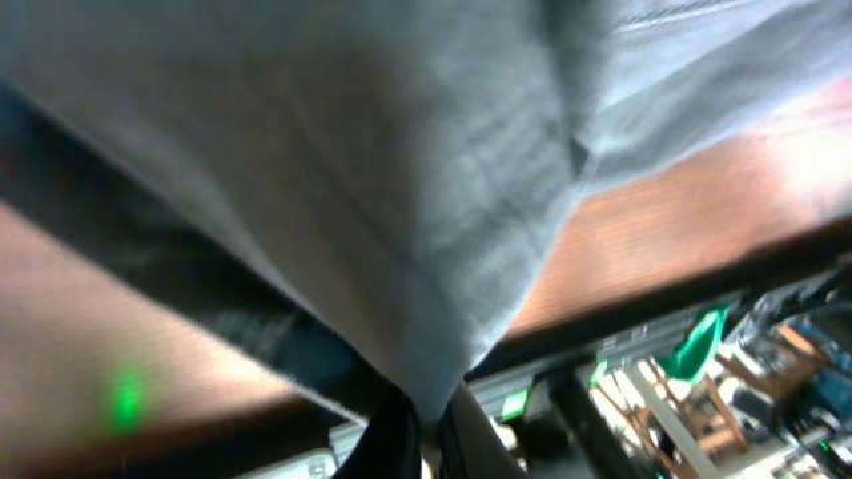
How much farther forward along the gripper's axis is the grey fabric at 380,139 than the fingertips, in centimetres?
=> 7.4 centimetres
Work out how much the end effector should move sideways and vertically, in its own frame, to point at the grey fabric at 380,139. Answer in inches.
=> 0.6 inches to the left; 1.5 inches up
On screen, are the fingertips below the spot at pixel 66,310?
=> yes
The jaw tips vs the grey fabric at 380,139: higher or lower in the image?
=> lower
